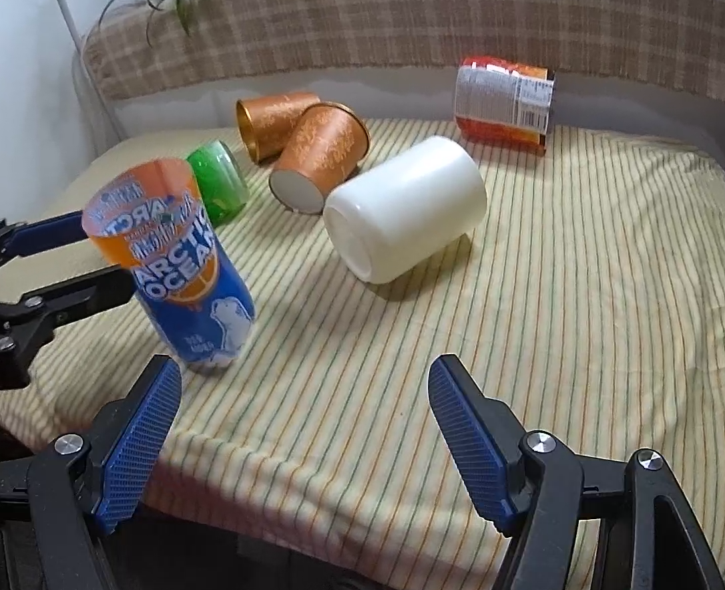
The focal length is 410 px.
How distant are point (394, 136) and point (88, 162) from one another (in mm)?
511

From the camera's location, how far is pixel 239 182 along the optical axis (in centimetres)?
33.1

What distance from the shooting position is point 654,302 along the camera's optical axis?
23.0cm

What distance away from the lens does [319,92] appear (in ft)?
1.504

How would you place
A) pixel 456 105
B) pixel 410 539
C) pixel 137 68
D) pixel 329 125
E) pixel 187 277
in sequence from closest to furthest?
pixel 410 539 < pixel 187 277 < pixel 329 125 < pixel 456 105 < pixel 137 68

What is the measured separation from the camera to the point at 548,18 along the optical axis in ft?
1.026

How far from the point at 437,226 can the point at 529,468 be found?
0.195 meters

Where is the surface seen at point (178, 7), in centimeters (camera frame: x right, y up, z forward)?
(-21.9, 35.6, 37.9)

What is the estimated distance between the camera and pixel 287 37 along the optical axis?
404 mm

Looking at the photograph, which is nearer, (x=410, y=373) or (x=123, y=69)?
(x=410, y=373)

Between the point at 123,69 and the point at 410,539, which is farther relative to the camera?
the point at 123,69

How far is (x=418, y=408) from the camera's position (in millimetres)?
219

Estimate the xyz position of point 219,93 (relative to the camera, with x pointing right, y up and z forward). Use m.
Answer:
(-0.192, 0.276, 0.491)

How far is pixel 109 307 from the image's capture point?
15.3cm

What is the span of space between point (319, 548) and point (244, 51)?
510 mm

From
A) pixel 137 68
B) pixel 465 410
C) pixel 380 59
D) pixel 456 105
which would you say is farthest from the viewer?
pixel 137 68

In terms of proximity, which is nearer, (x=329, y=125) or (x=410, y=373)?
(x=410, y=373)

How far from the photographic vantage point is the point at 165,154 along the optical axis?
18.69 inches

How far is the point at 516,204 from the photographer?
0.317 metres

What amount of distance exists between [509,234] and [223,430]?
23.9 cm

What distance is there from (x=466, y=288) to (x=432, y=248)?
36 millimetres

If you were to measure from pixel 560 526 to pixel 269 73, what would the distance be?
525 millimetres

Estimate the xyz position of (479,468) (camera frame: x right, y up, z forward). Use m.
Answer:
(0.026, -0.038, 0.082)
